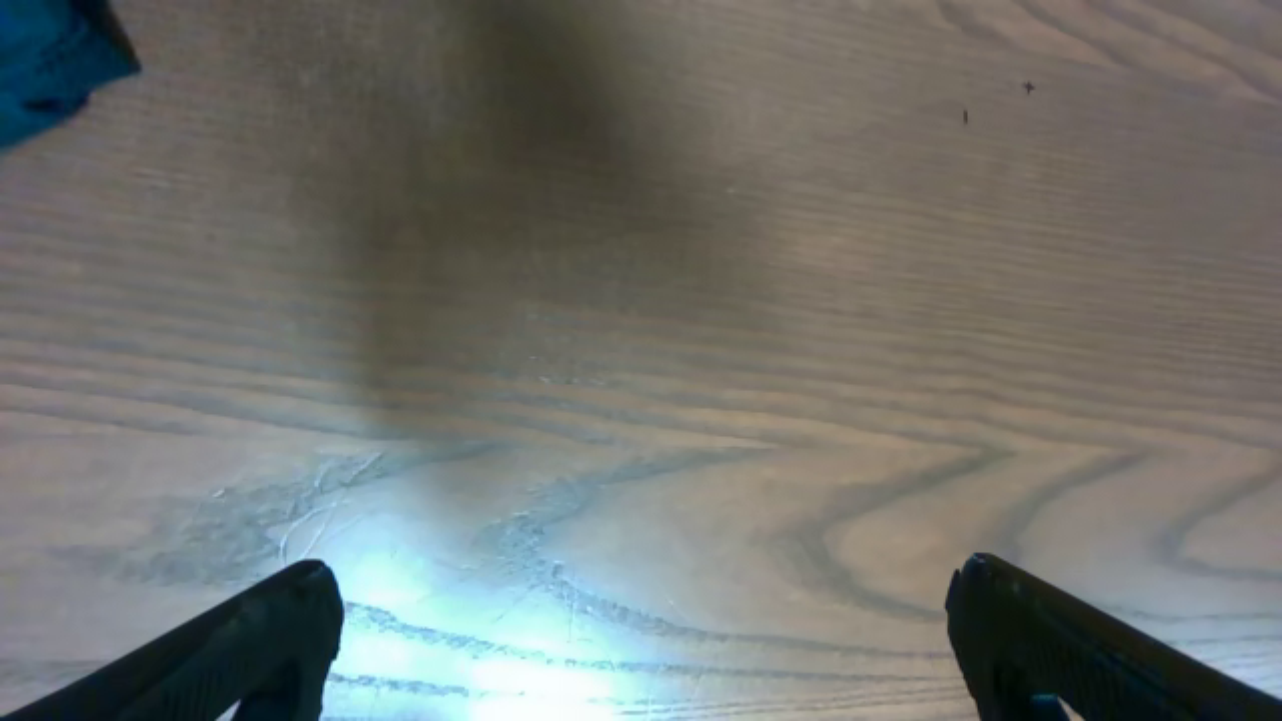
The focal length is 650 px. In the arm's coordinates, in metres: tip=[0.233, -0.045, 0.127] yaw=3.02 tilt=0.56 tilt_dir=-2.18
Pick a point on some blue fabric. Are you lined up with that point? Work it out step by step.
Blue fabric: at (65, 51)
Going straight down, the gripper lands at: (529, 468)
Offset right in the image ≈ -0.133 m
Offset up in the image ≈ 0.121 m
Image right, in the arm's axes = (cos(yaw), sin(yaw)) = (cos(3.02), sin(3.02)) = (-0.993, 0.121)
Image up, in the arm's axes = (-sin(yaw), cos(yaw)) = (-0.121, -0.993)
Move = offset right × image right + offset up × image up = -0.133 × (-0.993, 0.121) + 0.121 × (-0.121, -0.993) = (0.117, -0.136) m
Target = tip + move = (0.233, -0.045) + (0.117, -0.136) = (0.350, -0.181) m
Length of the move = √(0.117² + (-0.136)²) = 0.179 m
Lined up (within 0.02 m)? 0.179 ≥ 0.02, so no
